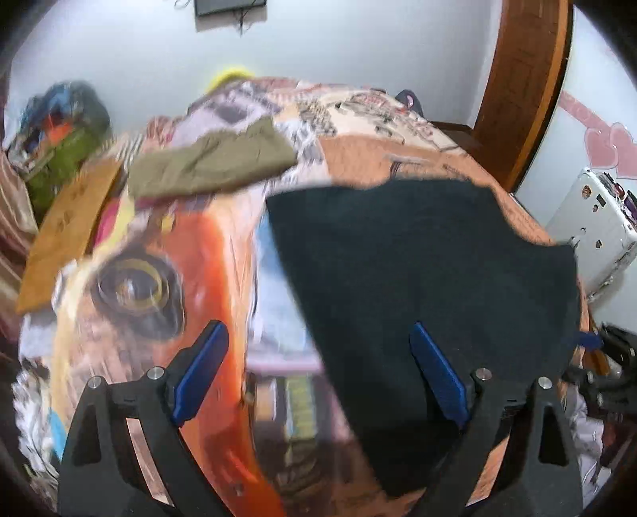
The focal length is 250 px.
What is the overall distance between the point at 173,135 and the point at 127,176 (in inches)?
10.74

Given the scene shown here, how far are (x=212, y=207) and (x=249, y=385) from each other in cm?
27.9

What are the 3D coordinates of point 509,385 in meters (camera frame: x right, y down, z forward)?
(0.063, 0.043, 0.054)

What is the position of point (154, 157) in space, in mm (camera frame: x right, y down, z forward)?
(-339, -205, 389)

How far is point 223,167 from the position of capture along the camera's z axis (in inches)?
14.29

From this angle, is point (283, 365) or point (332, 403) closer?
point (332, 403)

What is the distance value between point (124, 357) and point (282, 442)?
186mm

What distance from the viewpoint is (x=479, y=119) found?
1.70m

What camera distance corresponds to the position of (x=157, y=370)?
0.213 ft

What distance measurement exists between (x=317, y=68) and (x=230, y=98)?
1054 mm

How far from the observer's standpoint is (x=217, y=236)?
296 millimetres

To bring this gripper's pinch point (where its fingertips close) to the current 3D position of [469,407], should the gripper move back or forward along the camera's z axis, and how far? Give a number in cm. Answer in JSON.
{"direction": "back", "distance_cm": 7.6}

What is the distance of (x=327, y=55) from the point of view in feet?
3.92

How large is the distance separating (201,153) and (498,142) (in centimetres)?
233.3

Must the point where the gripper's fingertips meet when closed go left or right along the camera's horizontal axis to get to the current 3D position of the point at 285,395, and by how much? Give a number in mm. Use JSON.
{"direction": "left", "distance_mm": 22}

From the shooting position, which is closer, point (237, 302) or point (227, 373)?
point (227, 373)

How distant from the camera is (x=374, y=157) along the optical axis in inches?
14.60

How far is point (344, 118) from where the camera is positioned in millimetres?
452

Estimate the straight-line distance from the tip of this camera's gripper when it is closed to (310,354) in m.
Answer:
0.04

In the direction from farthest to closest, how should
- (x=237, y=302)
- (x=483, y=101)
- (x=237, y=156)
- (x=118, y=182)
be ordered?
(x=483, y=101), (x=118, y=182), (x=237, y=156), (x=237, y=302)

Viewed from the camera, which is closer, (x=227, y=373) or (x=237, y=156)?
(x=227, y=373)

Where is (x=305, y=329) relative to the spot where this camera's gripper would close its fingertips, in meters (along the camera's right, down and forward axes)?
(-0.010, 0.018, 0.042)

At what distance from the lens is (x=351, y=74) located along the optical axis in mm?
1344

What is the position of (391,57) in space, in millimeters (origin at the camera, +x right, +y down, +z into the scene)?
(527, -1439, 1266)

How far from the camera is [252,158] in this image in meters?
0.37

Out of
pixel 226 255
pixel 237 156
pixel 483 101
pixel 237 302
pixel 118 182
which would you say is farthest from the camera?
pixel 483 101

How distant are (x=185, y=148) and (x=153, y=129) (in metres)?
0.60
